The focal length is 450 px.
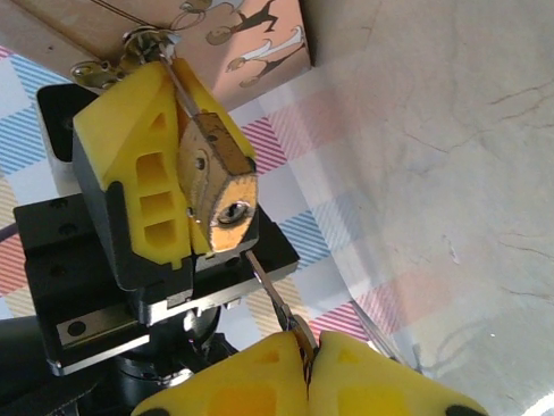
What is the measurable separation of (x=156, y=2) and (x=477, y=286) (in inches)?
5.93

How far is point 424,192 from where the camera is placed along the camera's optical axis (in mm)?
175

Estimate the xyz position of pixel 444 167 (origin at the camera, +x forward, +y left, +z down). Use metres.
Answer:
(0.146, -0.056, -0.013)

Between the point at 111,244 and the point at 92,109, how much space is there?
1.70 inches

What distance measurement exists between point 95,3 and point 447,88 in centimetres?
10.1

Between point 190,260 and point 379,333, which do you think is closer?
point 190,260

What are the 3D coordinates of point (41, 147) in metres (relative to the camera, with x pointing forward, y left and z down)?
(0.735, 0.381, -0.099)

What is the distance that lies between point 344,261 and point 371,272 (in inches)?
6.62

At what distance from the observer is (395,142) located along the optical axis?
0.593 feet

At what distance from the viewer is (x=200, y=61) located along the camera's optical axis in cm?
18.5

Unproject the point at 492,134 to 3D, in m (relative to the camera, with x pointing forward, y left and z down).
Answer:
(0.108, -0.054, -0.018)

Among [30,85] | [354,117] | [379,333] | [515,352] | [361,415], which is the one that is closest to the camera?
[361,415]

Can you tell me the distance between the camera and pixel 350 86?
205mm

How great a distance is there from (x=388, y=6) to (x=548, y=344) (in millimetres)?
113

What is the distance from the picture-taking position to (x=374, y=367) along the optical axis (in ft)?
0.248

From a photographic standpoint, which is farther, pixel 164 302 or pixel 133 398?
pixel 133 398

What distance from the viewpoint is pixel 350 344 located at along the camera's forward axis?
8.5cm

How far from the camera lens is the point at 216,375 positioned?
0.075 meters

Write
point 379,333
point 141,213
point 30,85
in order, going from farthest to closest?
1. point 30,85
2. point 379,333
3. point 141,213

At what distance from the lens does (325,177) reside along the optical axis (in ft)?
1.321

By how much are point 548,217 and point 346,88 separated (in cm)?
12.7

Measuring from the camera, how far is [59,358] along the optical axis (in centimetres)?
15.8

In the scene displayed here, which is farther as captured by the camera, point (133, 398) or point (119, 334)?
point (133, 398)
